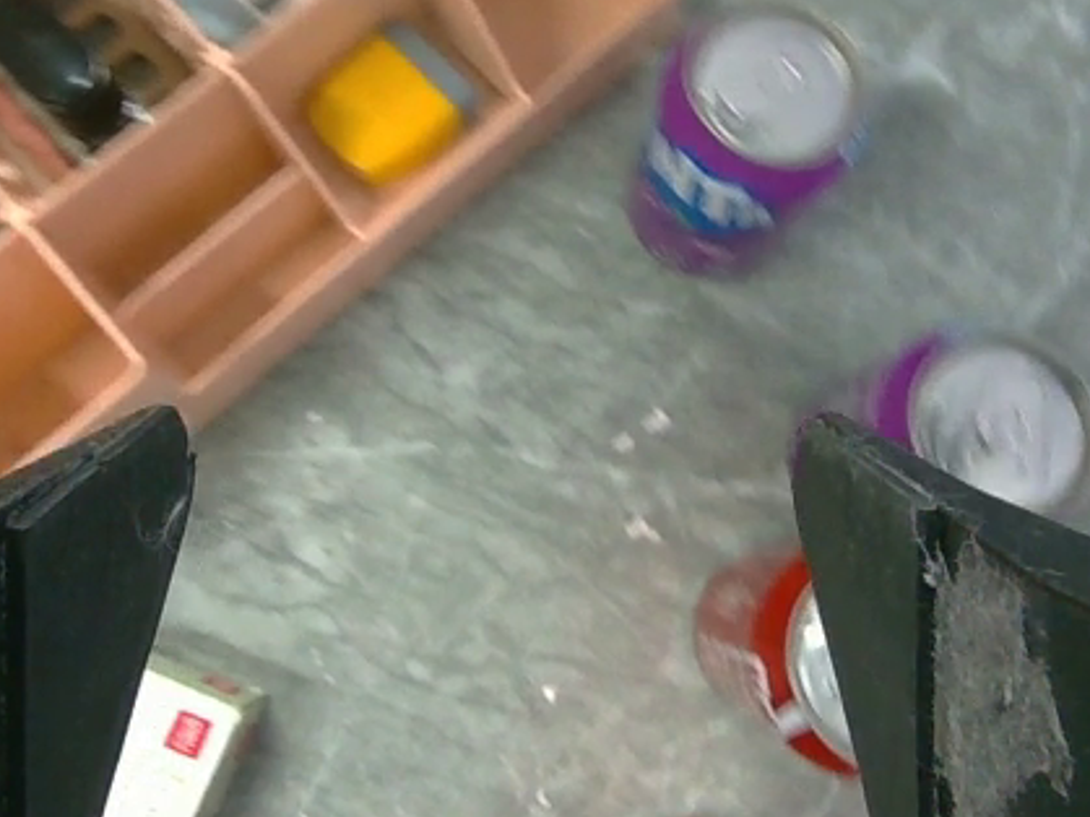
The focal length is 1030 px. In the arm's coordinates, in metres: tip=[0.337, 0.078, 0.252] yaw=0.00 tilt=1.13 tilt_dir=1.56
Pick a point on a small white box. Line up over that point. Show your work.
Small white box: at (159, 794)
Spot straight below the gripper: (512, 509)
Error right in the picture: about -0.112 m
Error up in the picture: about -0.092 m
Picture right, in the arm's axes = (cos(yaw), sin(yaw)) = (cos(0.00), sin(0.00)) = (1.000, 0.000)
Picture up, in the arm's axes = (-sin(yaw), cos(yaw)) = (0.000, 1.000)
Move = error right * picture right + error up * picture up = -0.112 * (1.000, 0.000) + (-0.092) * (0.000, 1.000) = (-0.112, -0.092) m
Goal = tip + move = (0.337, 0.078) + (-0.112, -0.092) = (0.225, -0.014) m
Length of the move = sqrt((-0.112)^2 + (-0.092)^2) = 0.145 m
Lined up before moving (within 0.02 m)? 0.145 >= 0.02, so no
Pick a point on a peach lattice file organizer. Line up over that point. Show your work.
Peach lattice file organizer: at (199, 183)
Spot straight below the gripper: (512, 509)
Error right in the picture: about -0.114 m
Error up in the picture: about 0.114 m
Picture right, in the arm's axes = (cos(yaw), sin(yaw)) = (cos(0.00), sin(0.00)) = (1.000, 0.000)
Picture up, in the arm's axes = (-sin(yaw), cos(yaw)) = (0.000, 1.000)
Move = error right * picture right + error up * picture up = -0.114 * (1.000, 0.000) + 0.114 * (0.000, 1.000) = (-0.114, 0.114) m
Goal = tip + move = (0.337, 0.078) + (-0.114, 0.114) = (0.223, 0.192) m
Length of the move = sqrt((-0.114)^2 + 0.114^2) = 0.161 m
Lined up before moving (within 0.02 m)? 0.161 >= 0.02, so no
